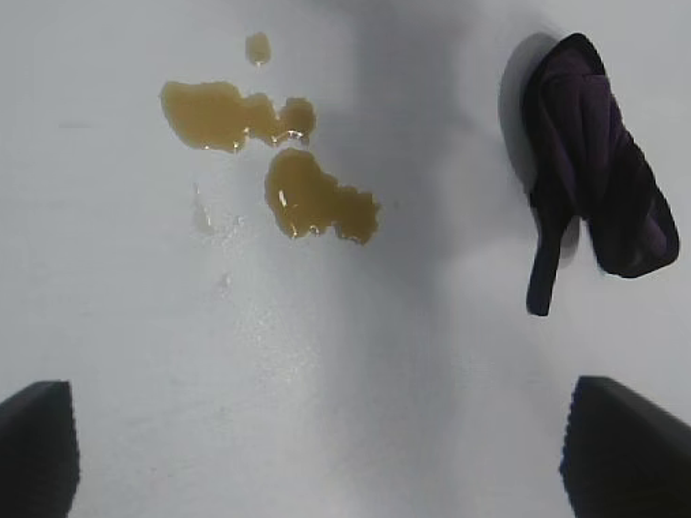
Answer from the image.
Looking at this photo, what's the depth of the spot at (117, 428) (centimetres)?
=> 24.3 centimetres
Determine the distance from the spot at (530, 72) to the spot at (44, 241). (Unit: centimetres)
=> 23.7 centimetres
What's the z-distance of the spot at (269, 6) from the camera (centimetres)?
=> 26.0 centimetres
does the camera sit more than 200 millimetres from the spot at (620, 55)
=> yep
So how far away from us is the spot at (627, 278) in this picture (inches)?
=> 15.7 inches
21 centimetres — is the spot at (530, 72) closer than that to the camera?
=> nope
